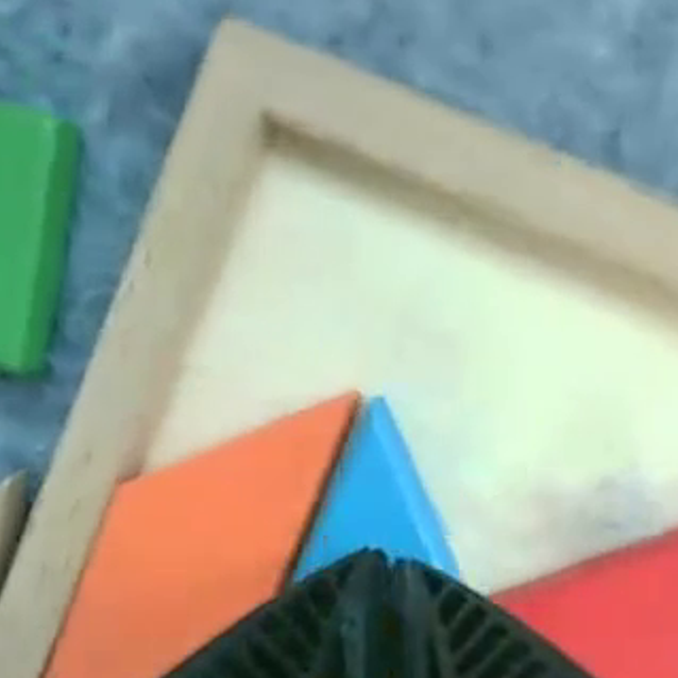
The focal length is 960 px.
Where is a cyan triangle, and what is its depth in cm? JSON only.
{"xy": [375, 504], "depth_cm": 12.2}
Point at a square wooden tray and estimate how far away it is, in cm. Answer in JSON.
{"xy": [347, 234], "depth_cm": 12.7}
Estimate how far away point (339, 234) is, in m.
0.127
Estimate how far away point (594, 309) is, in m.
0.125
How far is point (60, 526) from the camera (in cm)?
12.9
